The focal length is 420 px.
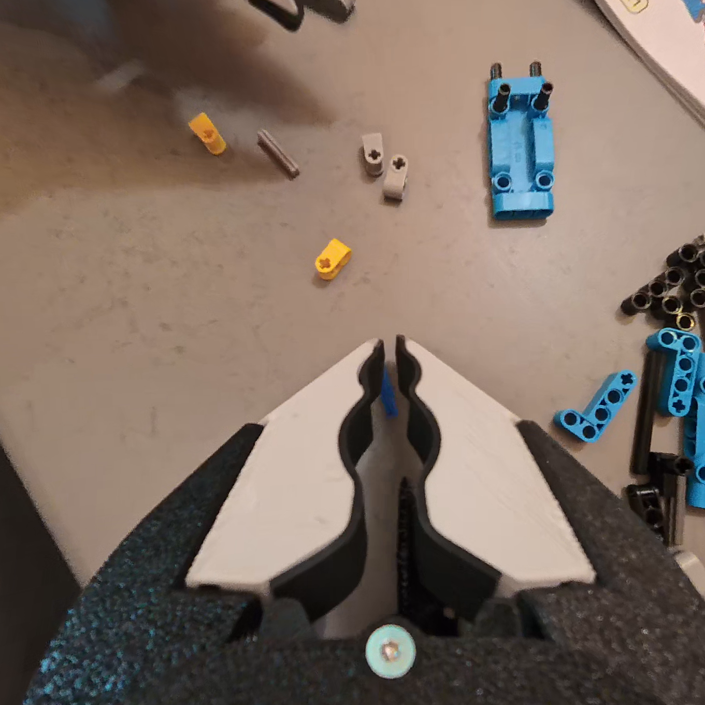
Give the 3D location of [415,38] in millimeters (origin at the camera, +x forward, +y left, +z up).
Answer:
(190, -29, 134)

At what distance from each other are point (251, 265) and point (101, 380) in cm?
7.6

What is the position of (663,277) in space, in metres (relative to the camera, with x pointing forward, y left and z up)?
(0.149, -0.119, 0.028)

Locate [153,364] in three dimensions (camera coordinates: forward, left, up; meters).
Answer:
(0.178, 0.078, -0.006)

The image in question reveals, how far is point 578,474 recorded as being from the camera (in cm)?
7.6

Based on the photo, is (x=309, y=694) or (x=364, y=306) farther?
(x=364, y=306)

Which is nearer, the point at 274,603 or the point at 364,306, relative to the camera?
the point at 274,603

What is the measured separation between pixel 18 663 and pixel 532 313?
21.8cm

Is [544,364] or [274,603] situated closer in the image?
[274,603]

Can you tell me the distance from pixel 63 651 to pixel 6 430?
0.519 feet

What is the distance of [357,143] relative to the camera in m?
0.184

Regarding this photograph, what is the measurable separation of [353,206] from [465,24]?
0.095 m

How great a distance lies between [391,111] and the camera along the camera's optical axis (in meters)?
0.185

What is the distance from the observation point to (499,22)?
18.6cm

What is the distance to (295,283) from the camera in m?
0.176

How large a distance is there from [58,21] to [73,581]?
0.239m

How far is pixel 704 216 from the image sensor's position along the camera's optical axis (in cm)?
15.7

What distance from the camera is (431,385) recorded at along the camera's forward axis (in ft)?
0.348

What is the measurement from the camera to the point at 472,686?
44mm

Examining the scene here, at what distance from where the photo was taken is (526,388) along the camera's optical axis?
15.5 centimetres
